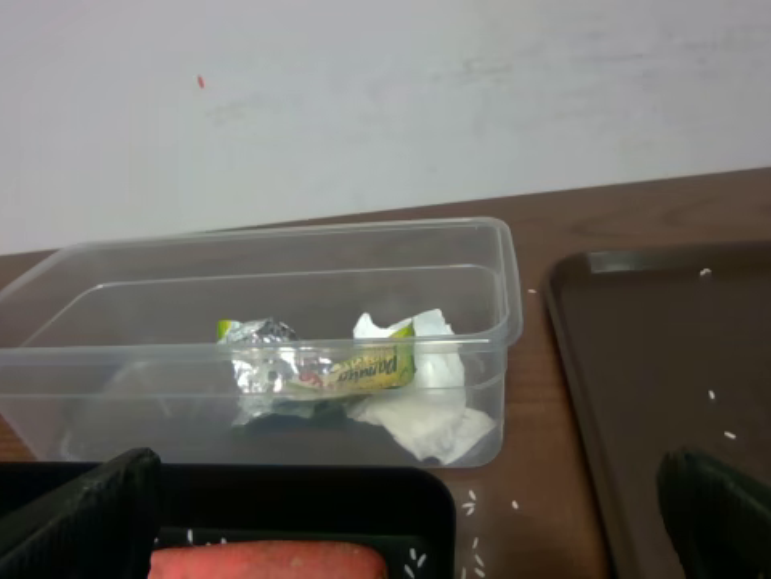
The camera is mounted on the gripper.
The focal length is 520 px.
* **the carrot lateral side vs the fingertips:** Left.
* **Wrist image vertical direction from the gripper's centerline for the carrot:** Down.
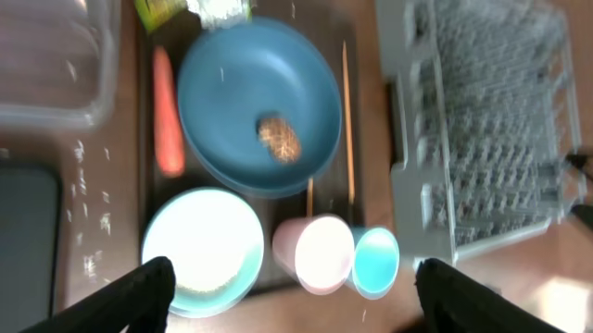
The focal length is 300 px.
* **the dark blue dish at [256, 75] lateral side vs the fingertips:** Left.
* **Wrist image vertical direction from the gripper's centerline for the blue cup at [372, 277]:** Down.
